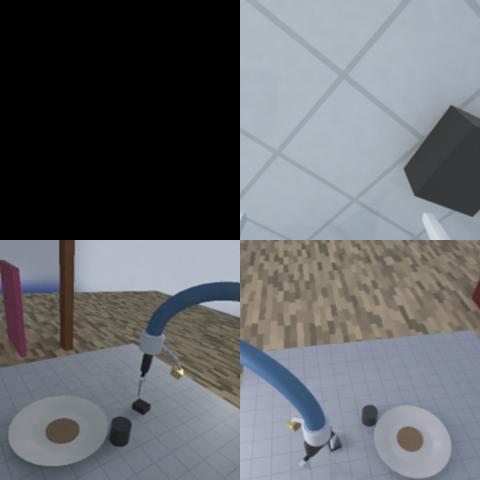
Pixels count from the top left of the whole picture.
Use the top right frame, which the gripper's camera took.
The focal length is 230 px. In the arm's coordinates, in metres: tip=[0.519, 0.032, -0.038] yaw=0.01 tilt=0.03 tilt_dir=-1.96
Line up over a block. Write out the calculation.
Block: pixel (457, 163)
Where the gripper would land: (335, 173)
Error right in the picture ≈ 0.056 m
Error up in the picture ≈ 0.024 m
Picture right, in the arm's axes = (cos(yaw), sin(yaw)) = (cos(0.01), sin(0.01)) = (1.000, 0.010)
Picture up, in the arm's axes = (-sin(yaw), cos(yaw)) = (-0.010, 1.000)
Move = error right × picture right + error up × picture up = 0.056 × (1.000, 0.010) + 0.024 × (-0.010, 1.000) = (0.056, 0.025) m
Target = tip + move = (0.519, 0.032) + (0.056, 0.025) = (0.575, 0.057) m
Distance to move = √(0.056² + 0.025²) = 0.061 m
Lined up already (within 0.02 m)? 0.061 ≥ 0.02, so no
